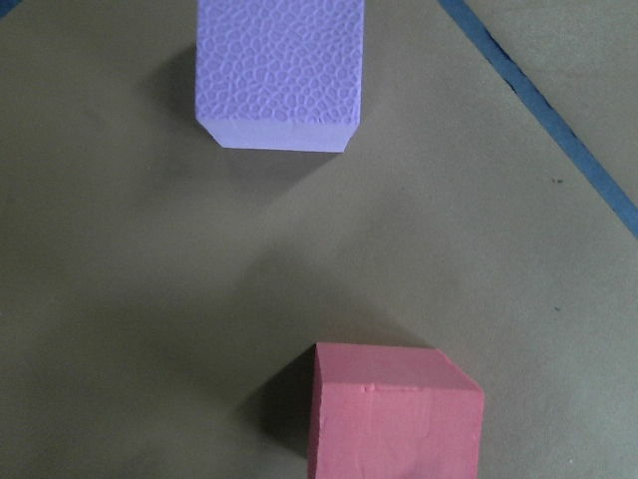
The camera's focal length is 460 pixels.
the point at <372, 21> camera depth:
22.7 cm
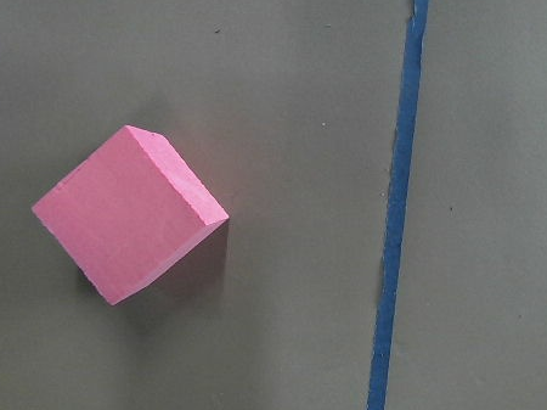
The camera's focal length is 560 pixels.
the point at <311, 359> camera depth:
32.3 cm
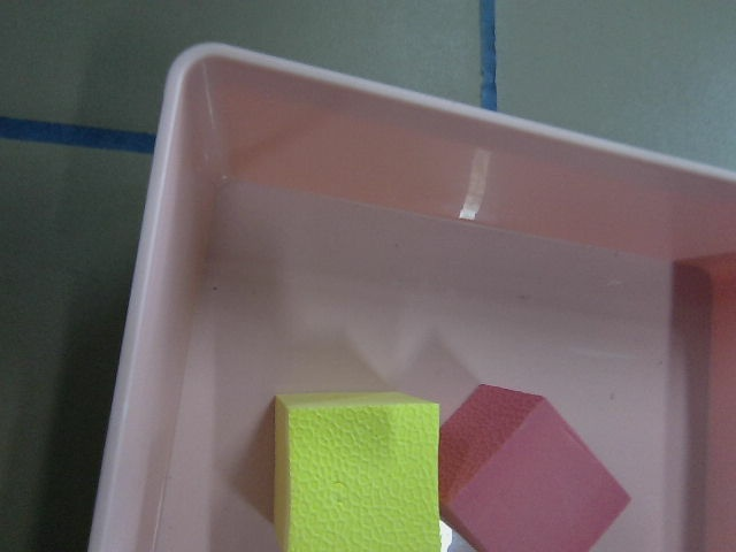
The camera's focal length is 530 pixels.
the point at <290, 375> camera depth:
26.0 cm
